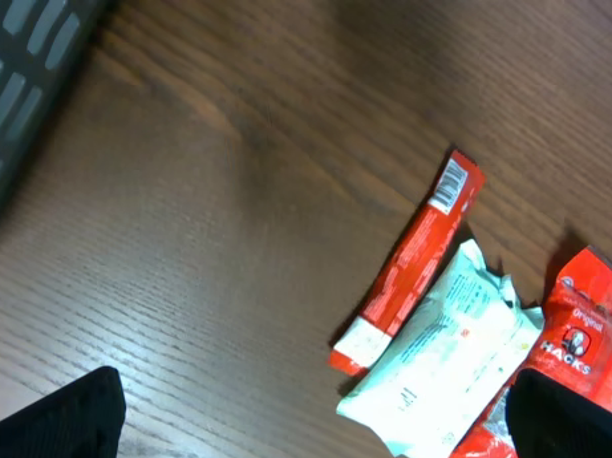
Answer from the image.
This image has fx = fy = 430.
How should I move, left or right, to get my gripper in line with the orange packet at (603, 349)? Looks like right.
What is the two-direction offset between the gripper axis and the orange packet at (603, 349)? The gripper should go 18.5 cm to the right and 10.9 cm down.
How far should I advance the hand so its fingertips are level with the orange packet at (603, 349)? It's 14.2 cm.
